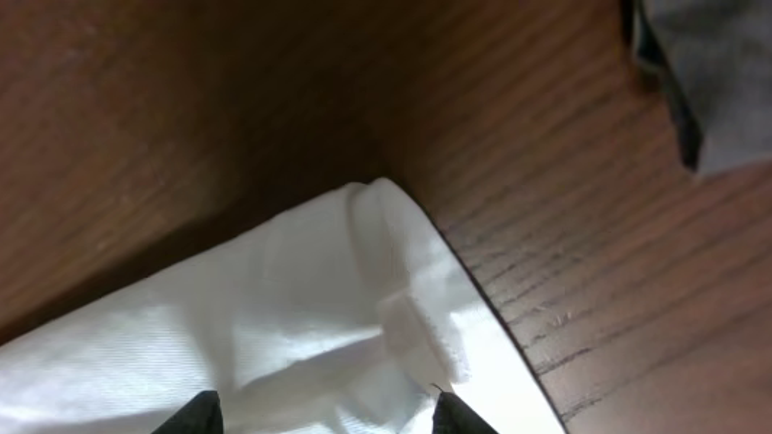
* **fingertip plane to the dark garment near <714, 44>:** 0.015 metres
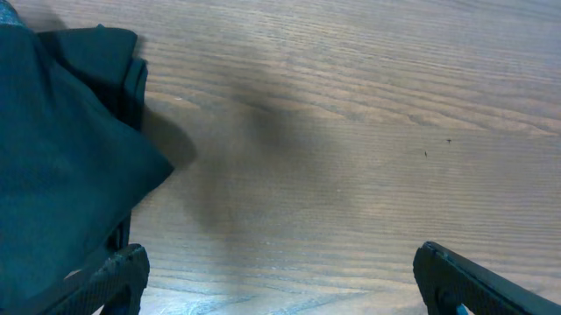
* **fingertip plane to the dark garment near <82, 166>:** 0.092 metres
